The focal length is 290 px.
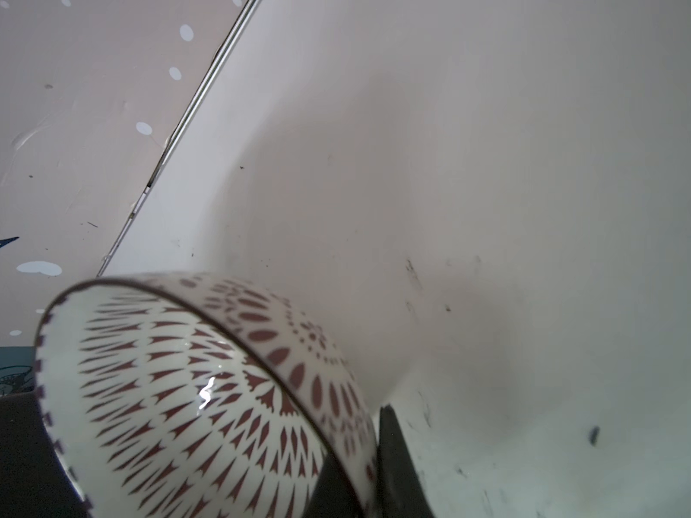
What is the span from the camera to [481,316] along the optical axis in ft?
0.341

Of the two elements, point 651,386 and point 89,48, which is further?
point 89,48

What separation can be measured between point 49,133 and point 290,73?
19.2 cm

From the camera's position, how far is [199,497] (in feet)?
0.382

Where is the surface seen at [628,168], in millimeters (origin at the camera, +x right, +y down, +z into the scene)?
(89, -27, 84)

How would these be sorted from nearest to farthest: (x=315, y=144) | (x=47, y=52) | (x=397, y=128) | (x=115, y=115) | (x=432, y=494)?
(x=432, y=494) → (x=397, y=128) → (x=315, y=144) → (x=47, y=52) → (x=115, y=115)

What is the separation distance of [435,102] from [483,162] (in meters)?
0.033

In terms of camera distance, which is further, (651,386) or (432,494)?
(432,494)

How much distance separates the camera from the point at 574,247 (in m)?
0.090

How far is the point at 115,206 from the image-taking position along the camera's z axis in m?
0.285

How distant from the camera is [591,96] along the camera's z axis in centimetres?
9.1

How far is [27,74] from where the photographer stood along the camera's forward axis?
0.201m

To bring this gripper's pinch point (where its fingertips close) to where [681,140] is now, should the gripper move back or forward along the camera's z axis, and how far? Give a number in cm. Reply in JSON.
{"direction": "back", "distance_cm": 1.7}

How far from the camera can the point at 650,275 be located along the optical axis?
0.079 meters

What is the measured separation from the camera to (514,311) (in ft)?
0.322

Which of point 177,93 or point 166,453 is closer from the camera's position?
point 166,453

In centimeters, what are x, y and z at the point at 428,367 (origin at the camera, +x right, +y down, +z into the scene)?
(3.3, 4.0, 11.3)

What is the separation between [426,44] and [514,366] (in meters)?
0.128

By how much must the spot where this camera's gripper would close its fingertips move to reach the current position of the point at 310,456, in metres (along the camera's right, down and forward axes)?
(-0.022, 0.034, 0.039)

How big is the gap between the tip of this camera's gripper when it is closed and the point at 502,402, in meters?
0.049

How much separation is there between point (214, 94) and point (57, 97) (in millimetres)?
107

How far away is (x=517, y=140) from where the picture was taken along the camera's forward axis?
0.334 ft

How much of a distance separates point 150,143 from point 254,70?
134 mm

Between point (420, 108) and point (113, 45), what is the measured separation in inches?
8.66

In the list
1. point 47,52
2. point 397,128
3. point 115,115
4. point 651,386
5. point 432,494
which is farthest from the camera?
point 115,115

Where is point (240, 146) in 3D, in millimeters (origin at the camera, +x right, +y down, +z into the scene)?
(-65, -66, 187)

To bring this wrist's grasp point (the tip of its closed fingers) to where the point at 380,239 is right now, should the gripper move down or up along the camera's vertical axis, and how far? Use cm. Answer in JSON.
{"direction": "up", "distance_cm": 5.7}
